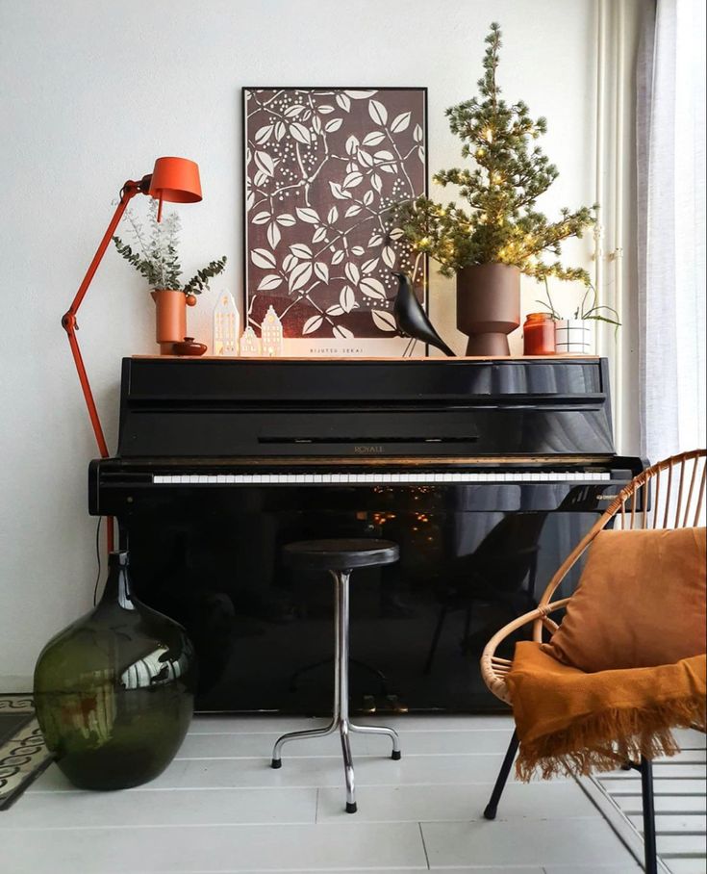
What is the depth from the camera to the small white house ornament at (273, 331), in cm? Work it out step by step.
Edges: (272, 305), (272, 357)
True size parallel to the image plane ≈ 19.9 cm
Size in the image = 357 - 305 = 52 px
Focal length ≈ 690 px
Distance from the camera = focal length × true size / size in the image = 690 × 19.9 / 52 = 264.1 cm
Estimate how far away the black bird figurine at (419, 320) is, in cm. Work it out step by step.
Edges: (398, 272), (448, 356)
True size parallel to the image plane ≈ 37.0 cm
Size in the image = √((448 - 398)² + (356 - 272)²) = 98 px
Distance from the camera = focal length × true size / size in the image = 690 × 37.0 / 98 = 260.5 cm
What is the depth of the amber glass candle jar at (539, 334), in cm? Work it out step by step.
Edges: (539, 312), (539, 356)
True size parallel to the image plane ≈ 16.6 cm
Size in the image = 356 - 312 = 44 px
Distance from the camera = focal length × true size / size in the image = 690 × 16.6 / 44 = 260.3 cm
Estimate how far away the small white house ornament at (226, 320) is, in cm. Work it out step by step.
Edges: (226, 291), (226, 357)
True size parallel to the image plane ≈ 25.5 cm
Size in the image = 357 - 291 = 66 px
Distance from the camera = focal length × true size / size in the image = 690 × 25.5 / 66 = 266.6 cm
